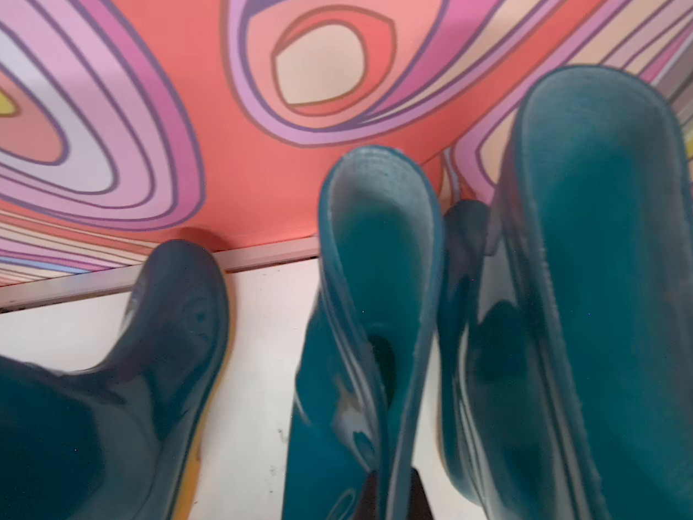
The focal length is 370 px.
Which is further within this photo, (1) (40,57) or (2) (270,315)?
(2) (270,315)

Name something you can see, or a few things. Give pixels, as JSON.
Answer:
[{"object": "tilted teal boot", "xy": [371, 301]}]

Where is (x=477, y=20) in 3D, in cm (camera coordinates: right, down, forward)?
(8.1, -13.4, 22.1)

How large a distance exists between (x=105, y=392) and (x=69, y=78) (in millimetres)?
178

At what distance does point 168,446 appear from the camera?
29.6 centimetres

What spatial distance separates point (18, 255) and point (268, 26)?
0.35 m

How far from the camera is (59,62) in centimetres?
23.7

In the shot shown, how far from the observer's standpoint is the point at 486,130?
0.986 ft

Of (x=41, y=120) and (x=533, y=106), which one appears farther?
(x=41, y=120)

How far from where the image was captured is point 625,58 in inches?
9.40

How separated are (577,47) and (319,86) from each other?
0.17 m

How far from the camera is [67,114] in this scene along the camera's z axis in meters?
0.27

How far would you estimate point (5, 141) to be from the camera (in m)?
0.28

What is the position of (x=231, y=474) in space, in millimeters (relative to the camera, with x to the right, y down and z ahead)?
(-96, 175, 330)

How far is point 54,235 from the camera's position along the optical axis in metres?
0.38

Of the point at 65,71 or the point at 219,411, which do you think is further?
the point at 219,411

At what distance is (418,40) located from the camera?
23.2 cm

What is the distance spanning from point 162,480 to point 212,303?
0.13m
